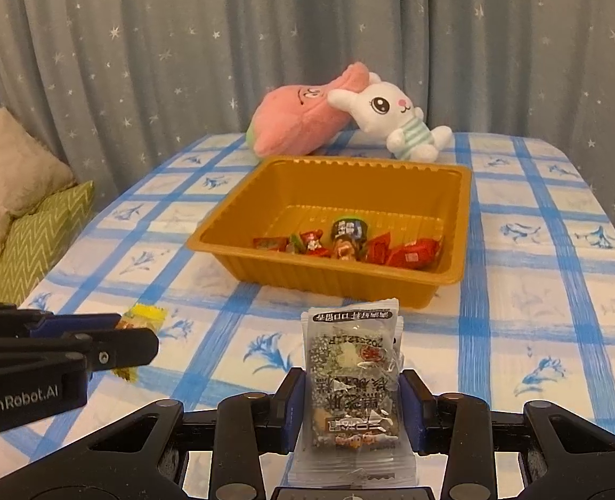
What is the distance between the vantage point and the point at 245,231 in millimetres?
469

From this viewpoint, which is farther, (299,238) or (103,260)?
(103,260)

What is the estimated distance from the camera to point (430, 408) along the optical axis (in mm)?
91

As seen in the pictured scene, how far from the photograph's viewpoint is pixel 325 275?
1.213ft

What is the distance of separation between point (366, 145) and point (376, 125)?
0.168 m

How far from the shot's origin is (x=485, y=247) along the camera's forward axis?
0.424 m

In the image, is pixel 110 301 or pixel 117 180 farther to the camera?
pixel 117 180

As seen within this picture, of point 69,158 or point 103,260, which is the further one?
point 69,158

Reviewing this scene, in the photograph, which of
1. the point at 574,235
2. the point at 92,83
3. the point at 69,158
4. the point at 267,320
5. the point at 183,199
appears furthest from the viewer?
the point at 69,158

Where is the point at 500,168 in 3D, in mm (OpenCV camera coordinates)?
(312, -139, 593)

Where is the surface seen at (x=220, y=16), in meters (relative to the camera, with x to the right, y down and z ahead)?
(-0.207, -0.525, 0.775)

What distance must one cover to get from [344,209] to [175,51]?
668 millimetres

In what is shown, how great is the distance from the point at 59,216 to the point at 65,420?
758 mm

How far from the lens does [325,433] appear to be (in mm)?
124

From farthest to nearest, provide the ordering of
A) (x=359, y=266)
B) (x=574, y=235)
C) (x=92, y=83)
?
(x=92, y=83) → (x=574, y=235) → (x=359, y=266)

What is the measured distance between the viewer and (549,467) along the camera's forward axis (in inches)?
2.08

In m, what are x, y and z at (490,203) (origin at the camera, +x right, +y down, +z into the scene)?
(0.246, -0.066, 0.499)

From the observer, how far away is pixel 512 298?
353mm

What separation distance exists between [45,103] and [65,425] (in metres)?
1.192

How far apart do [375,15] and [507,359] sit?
25.86 inches

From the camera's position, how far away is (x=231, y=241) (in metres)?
0.445

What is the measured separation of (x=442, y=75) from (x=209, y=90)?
1.766ft

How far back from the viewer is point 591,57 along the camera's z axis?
1.974ft
